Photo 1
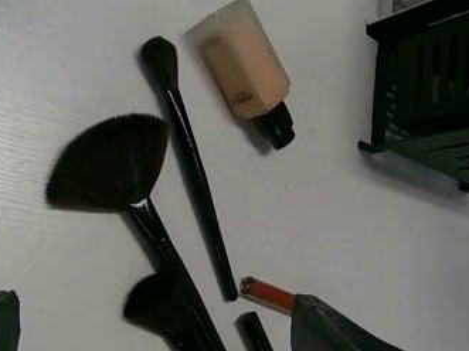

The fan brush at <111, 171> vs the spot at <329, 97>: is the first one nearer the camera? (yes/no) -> Yes
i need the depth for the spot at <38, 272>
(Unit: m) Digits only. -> 0.279
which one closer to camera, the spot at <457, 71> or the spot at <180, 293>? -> spot at <180, 293>
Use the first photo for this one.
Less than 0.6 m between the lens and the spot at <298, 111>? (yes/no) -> Yes
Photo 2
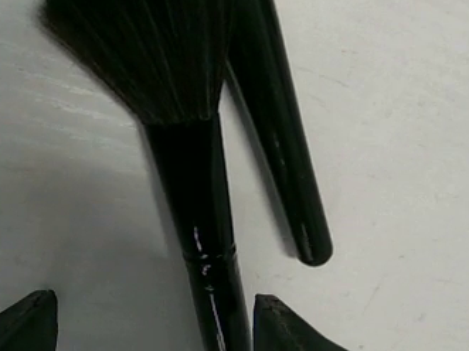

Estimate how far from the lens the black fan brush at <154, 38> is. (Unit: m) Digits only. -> 0.117
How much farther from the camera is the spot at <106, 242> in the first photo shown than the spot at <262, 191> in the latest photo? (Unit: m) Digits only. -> 0.155
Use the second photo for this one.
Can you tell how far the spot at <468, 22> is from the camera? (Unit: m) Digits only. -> 0.158
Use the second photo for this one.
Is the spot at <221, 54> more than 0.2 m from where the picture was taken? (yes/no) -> No
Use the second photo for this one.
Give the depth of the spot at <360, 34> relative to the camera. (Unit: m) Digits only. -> 0.148
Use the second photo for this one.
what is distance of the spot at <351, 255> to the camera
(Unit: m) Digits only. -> 0.174
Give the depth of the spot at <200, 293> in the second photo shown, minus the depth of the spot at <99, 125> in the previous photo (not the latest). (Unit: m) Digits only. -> -0.158
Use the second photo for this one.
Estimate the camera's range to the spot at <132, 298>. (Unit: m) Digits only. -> 0.152
